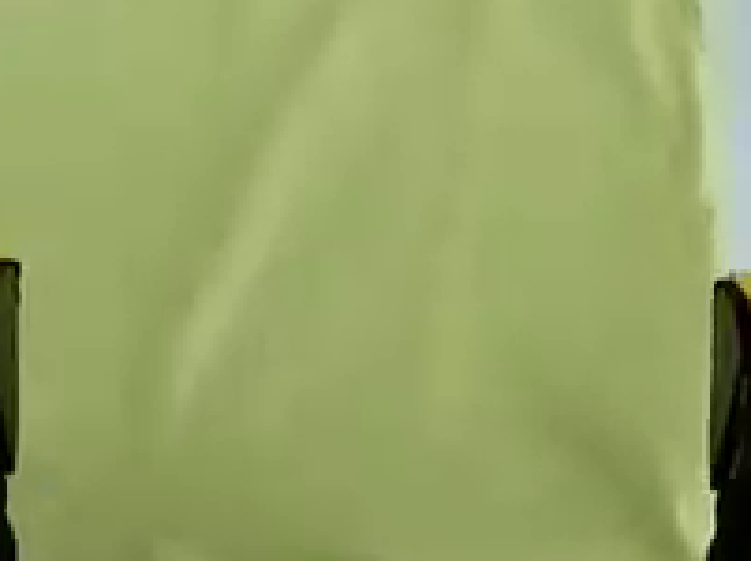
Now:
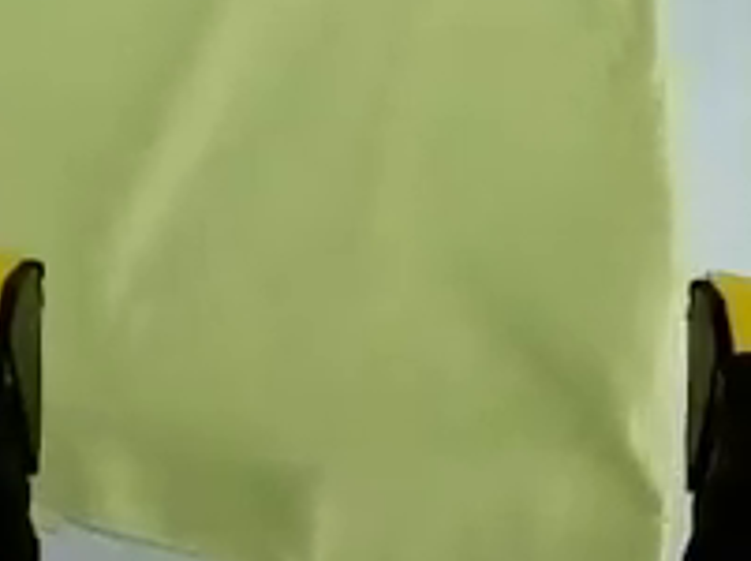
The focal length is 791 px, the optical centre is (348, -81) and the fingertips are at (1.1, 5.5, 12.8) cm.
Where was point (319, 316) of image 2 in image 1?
[380, 415]
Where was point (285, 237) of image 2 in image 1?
[347, 340]
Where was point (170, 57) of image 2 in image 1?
[228, 162]
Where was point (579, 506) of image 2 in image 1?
out of view
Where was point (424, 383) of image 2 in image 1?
[480, 475]
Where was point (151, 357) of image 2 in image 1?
[216, 452]
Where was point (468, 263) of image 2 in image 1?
[524, 363]
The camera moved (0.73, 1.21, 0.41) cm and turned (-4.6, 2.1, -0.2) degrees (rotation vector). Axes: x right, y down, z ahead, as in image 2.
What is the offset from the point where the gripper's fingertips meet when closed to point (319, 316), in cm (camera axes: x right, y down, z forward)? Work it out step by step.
In image 1: (380, 415)
Lens distortion: too large to triangulate
Depth ~ 15.4 cm
Right of the camera ~ -0.6 cm
Down from the camera ~ 8.5 cm
From the fingertips = (right, down, depth) - fingertips = (-0.6, 8.5, 15.4) - (1.1, 5.5, 12.8) = (-1.7, 3.0, 2.6) cm
Would closing now pinch that exact spot? no
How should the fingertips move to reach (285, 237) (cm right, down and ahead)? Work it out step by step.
In image 1: (347, 340)
Lens distortion: too large to triangulate
Depth ~ 16.5 cm
Right of the camera ~ -1.4 cm
Down from the camera ~ 7.0 cm
From the fingertips = (right, down, depth) - fingertips = (-1.4, 7.0, 16.5) - (1.1, 5.5, 12.8) = (-2.5, 1.5, 3.7) cm
Would closing now pinch that exact spot? no
